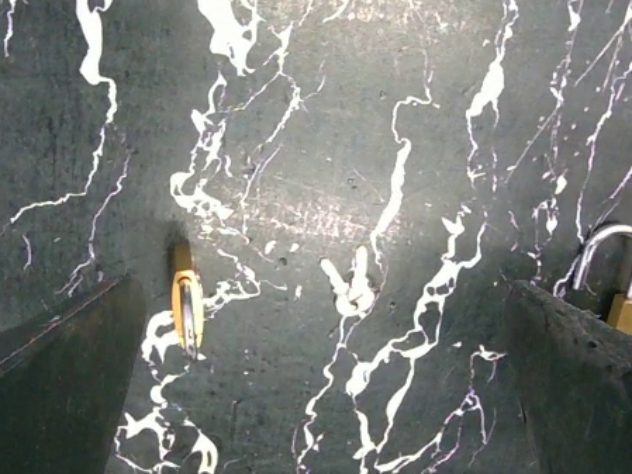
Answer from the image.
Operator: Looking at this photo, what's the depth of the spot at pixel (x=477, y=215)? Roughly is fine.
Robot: 0.31 metres.
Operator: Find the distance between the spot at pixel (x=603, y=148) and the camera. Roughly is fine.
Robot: That's 0.31 metres.
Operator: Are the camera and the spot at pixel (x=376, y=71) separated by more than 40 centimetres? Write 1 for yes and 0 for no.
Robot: 0
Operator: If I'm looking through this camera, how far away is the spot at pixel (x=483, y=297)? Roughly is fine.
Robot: Looks like 0.33 metres.
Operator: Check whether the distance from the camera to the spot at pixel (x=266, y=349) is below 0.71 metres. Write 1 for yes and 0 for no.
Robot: 1
